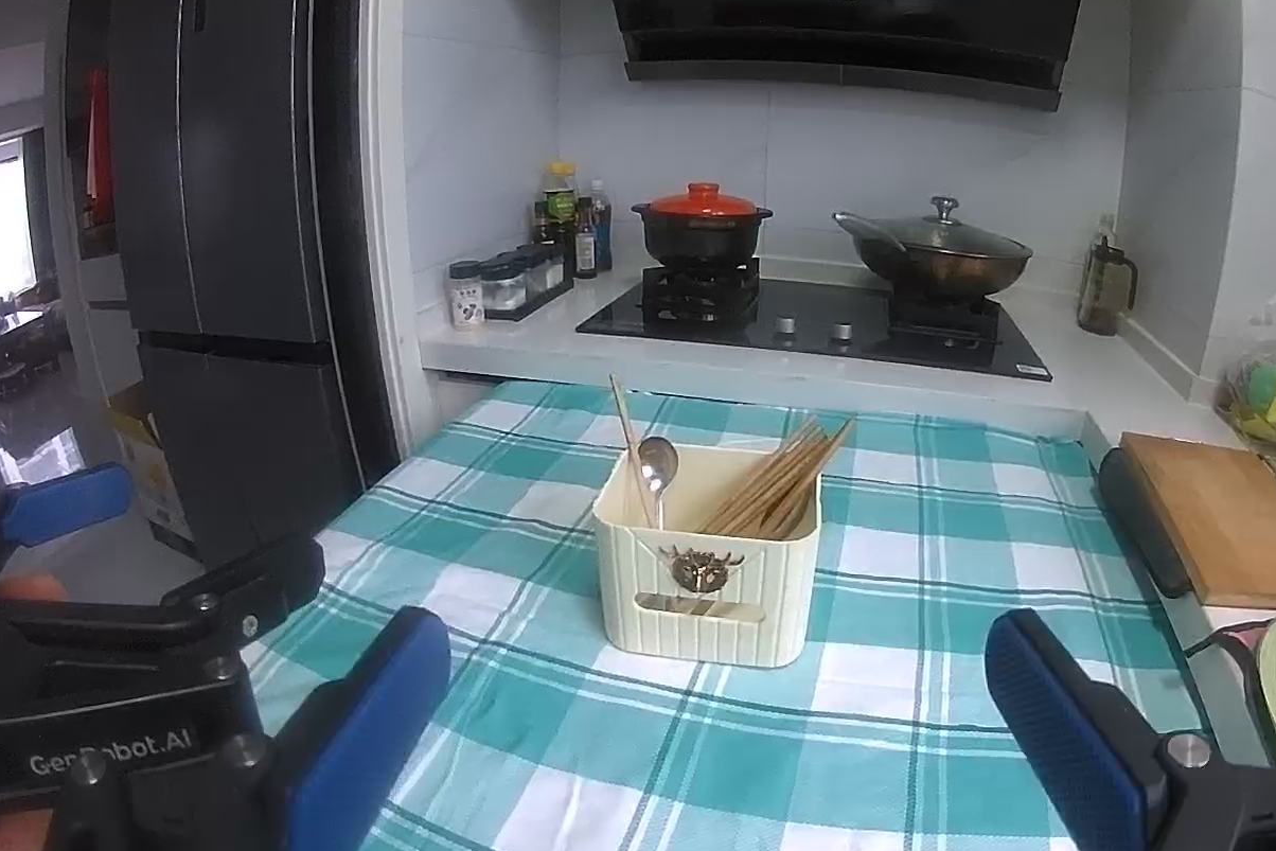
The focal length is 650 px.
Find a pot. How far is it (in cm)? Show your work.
Location: (699, 227)
Edge pixels: (644, 226), (761, 223)
Apparent span = √((761 − 644)² + (226 − 223)²) = 117 px
True span ≈ 20.5 cm
Distance = focal length × true span / apparent span = 650 × 20.5 / 117 = 113.9 cm
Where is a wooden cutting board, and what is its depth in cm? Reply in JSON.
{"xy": [1246, 547], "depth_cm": 45.8}
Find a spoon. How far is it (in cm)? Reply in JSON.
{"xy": [658, 461], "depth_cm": 54.3}
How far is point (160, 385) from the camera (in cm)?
117.9
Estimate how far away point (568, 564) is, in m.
0.589
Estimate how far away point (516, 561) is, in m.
0.587
